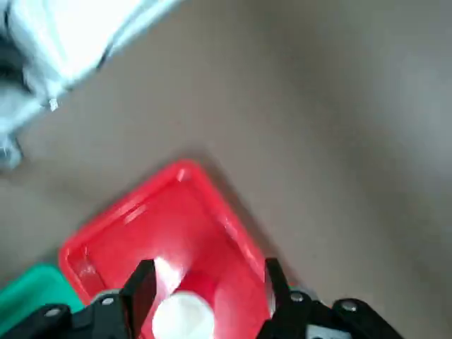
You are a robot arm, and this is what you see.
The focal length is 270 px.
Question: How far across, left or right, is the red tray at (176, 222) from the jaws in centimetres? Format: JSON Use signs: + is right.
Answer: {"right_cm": -6.8}

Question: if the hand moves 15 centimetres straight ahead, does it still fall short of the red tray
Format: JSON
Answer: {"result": true}

